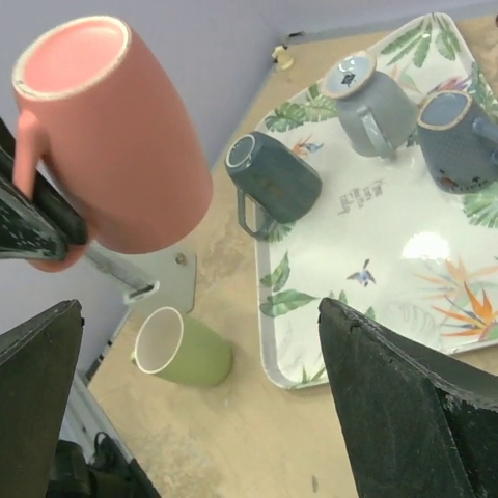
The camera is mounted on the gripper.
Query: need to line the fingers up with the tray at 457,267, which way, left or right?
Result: right
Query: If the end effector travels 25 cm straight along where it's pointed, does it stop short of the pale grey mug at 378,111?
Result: yes
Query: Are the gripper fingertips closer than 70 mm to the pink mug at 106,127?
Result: no
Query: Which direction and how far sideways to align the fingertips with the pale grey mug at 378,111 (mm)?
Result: right by 199 mm
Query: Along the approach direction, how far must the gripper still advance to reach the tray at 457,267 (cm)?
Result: 19.8 cm
